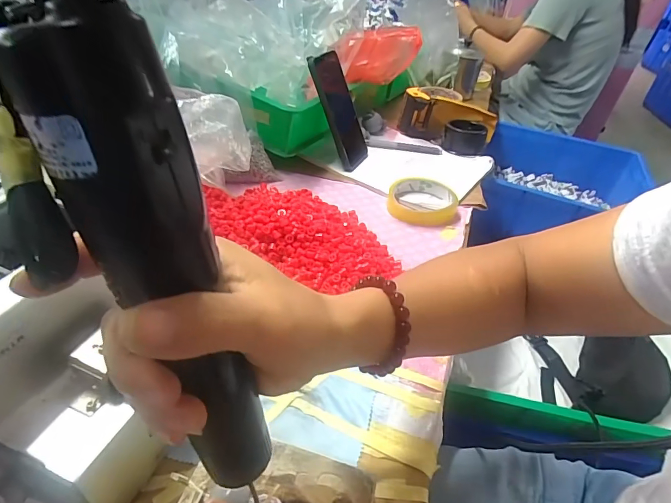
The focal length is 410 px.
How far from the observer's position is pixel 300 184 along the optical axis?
2.041 feet

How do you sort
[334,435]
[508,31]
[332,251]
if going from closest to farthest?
[334,435], [332,251], [508,31]

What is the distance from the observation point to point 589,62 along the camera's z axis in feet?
4.363

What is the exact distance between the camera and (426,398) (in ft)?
1.158

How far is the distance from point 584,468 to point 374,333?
0.341 meters

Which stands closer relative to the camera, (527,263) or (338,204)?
(527,263)

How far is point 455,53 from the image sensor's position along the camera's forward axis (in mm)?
955

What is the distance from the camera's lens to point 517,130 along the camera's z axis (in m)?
1.367

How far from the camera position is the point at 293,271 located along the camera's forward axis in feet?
1.445

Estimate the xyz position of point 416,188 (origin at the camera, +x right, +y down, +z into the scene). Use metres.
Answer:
(0.119, -0.093, 0.608)

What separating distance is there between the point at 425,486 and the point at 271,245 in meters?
0.273

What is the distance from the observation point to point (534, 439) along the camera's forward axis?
2.147 feet

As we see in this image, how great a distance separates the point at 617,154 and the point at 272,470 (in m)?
1.476

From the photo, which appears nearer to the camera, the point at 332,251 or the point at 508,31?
the point at 332,251

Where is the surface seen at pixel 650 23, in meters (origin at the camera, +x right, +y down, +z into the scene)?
(1.376, -0.997, 1.813)

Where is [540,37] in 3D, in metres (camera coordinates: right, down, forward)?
(0.643, -0.672, 1.300)

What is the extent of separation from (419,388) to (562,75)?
1400 millimetres

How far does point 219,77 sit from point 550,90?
1.213 meters

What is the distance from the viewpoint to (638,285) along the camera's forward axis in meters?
0.226

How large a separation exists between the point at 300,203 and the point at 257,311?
1.215 ft

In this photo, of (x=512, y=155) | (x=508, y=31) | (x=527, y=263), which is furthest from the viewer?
(x=508, y=31)

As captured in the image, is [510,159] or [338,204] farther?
[510,159]

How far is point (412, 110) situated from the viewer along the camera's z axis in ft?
2.505
